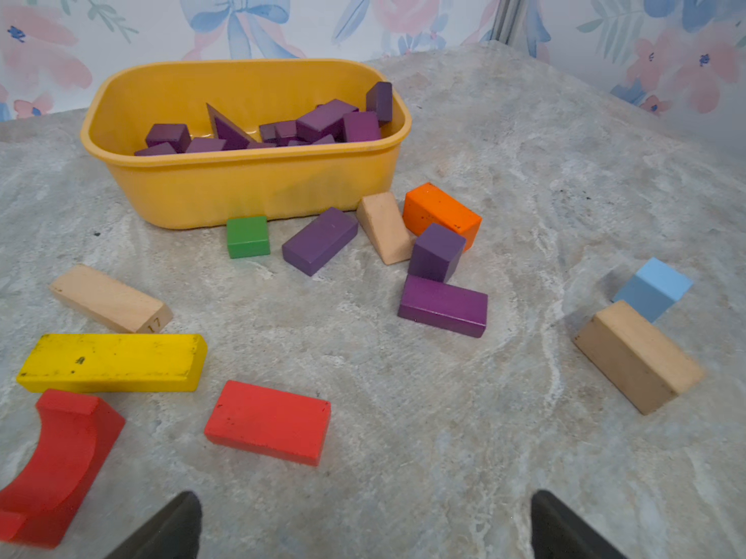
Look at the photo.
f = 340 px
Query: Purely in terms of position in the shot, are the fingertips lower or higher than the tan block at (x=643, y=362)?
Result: Lower
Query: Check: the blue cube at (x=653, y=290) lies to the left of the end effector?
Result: No
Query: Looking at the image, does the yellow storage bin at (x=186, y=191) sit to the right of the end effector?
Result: No
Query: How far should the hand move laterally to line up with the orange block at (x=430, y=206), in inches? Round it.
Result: Right 2 in
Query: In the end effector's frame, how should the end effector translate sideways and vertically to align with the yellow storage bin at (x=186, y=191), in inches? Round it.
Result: Left 5 in and up 2 in
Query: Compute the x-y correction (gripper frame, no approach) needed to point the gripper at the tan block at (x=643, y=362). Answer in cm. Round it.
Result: Right 16 cm and down 3 cm
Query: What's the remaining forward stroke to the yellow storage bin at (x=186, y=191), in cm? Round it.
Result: 19 cm
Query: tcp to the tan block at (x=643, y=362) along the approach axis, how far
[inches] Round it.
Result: 4 in
